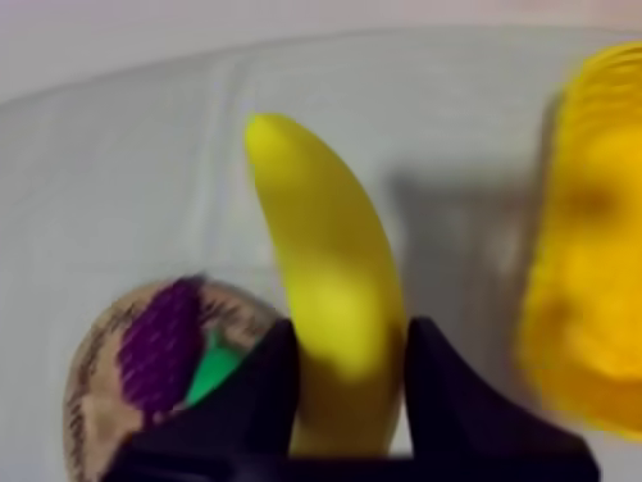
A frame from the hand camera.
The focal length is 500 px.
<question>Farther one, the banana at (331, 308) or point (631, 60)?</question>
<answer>Point (631, 60) is more distant.</answer>
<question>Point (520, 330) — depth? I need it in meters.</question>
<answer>Roughly 0.32 m.</answer>
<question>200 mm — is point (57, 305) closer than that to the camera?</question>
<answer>no</answer>
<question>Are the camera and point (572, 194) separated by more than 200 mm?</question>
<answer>yes</answer>
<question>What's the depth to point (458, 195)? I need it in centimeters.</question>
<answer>Point (458, 195) sits about 35 cm away.</answer>
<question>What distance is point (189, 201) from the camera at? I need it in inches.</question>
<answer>I'd say 17 in.</answer>
